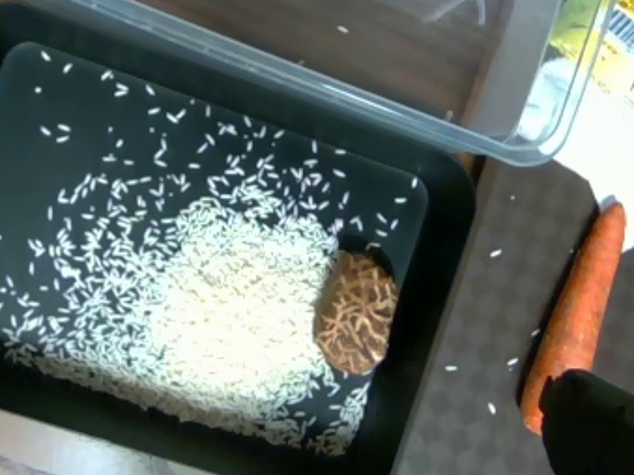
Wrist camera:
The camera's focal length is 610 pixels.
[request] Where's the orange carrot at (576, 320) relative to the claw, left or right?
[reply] right
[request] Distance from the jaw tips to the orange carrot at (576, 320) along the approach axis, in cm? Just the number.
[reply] 19.7
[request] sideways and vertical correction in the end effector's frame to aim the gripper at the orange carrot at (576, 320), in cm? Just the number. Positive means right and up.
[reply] (17.5, -13.9)
